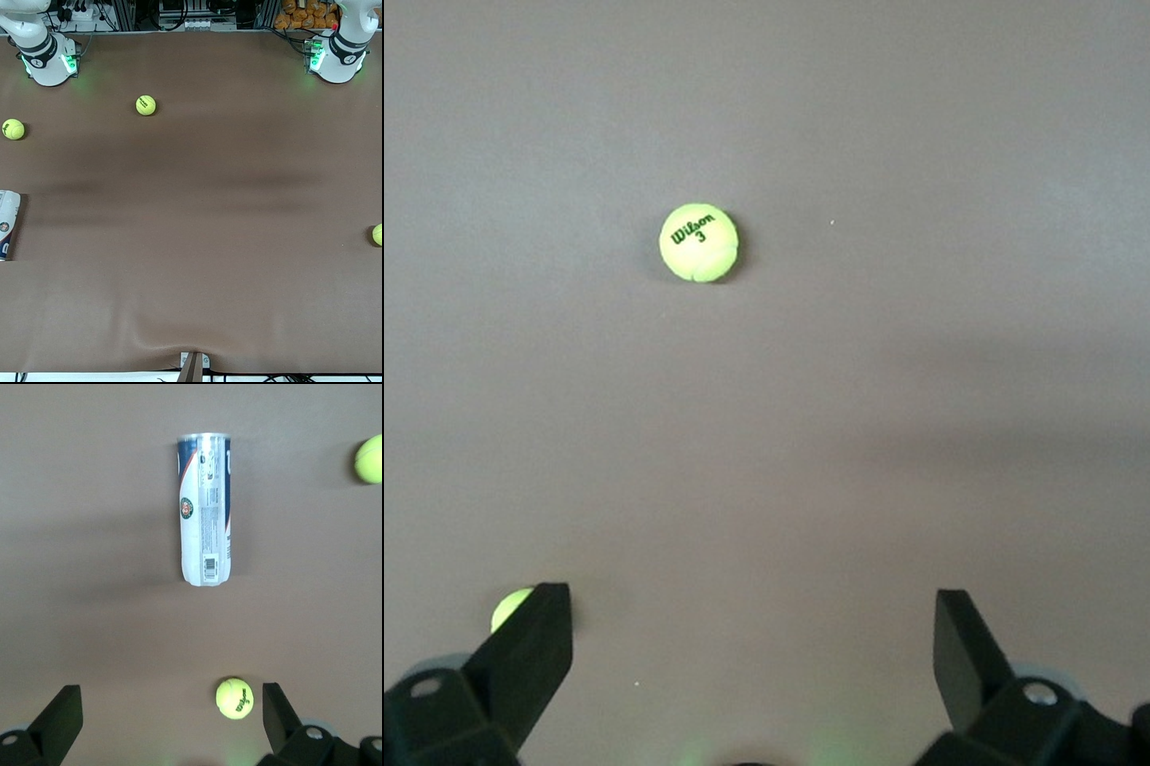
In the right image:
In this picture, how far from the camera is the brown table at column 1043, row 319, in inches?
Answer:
22.9 in
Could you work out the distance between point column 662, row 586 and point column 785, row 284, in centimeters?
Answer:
33.5 cm
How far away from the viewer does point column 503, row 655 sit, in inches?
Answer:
4.7 in
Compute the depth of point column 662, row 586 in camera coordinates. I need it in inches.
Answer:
25.4 in
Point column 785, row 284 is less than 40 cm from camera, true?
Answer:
no
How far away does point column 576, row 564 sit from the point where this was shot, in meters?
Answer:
0.645 m
